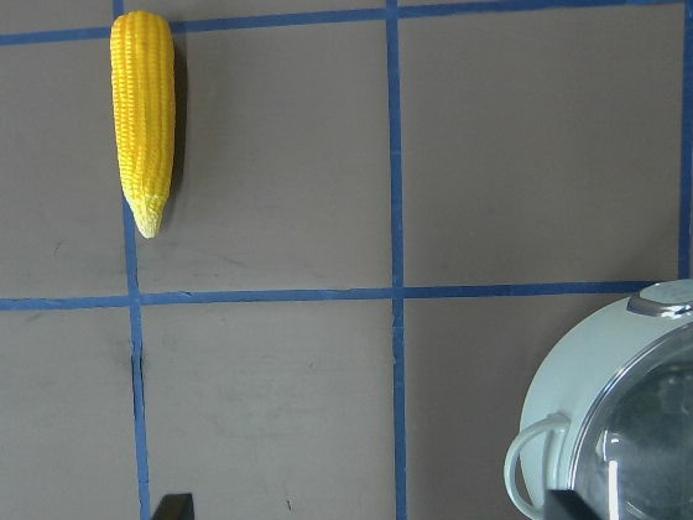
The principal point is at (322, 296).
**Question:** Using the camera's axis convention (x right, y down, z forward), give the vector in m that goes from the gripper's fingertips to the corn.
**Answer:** (-0.158, -0.262, 0.302)

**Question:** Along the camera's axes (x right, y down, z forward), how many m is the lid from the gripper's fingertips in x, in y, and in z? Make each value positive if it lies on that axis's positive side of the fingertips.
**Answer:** (0.231, 0.064, 0.272)

